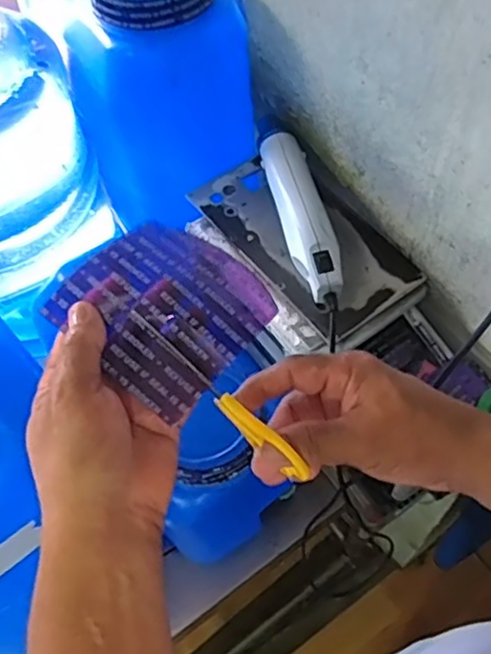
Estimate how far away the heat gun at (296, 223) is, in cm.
64.3
